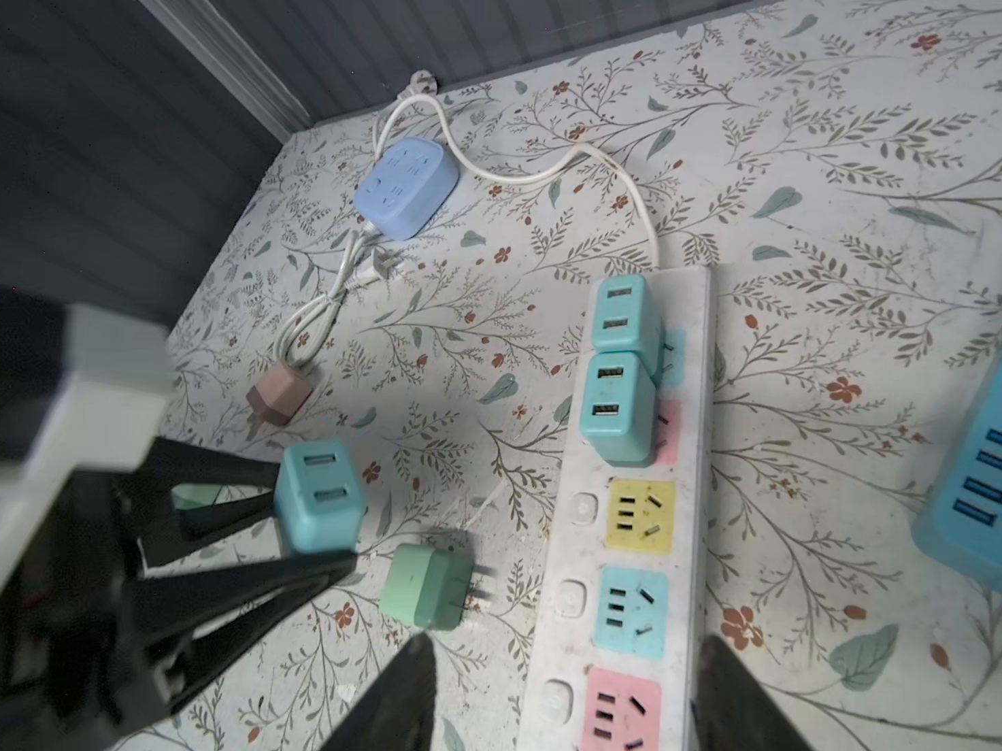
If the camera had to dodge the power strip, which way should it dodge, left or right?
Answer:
left
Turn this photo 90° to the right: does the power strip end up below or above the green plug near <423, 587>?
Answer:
below
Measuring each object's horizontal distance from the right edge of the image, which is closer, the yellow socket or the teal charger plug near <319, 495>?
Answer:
the yellow socket
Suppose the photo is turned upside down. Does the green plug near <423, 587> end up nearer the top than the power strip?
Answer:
yes
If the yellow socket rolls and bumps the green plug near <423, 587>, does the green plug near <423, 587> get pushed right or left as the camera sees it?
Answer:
left
